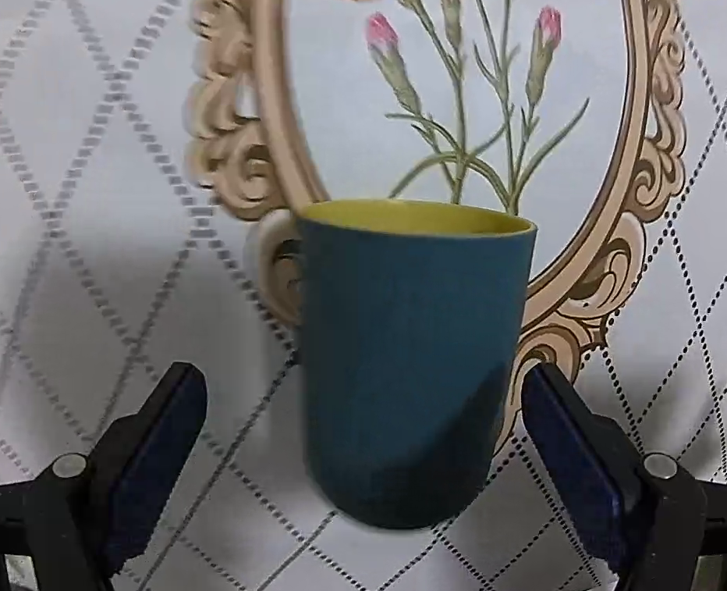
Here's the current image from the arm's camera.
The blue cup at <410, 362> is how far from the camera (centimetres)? 12.4
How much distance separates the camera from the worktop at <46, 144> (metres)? 0.164
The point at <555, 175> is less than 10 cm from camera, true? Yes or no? no
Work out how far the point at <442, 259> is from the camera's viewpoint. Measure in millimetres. 113
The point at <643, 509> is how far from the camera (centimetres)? 6.8
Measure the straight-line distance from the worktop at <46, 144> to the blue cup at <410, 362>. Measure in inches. 6.7
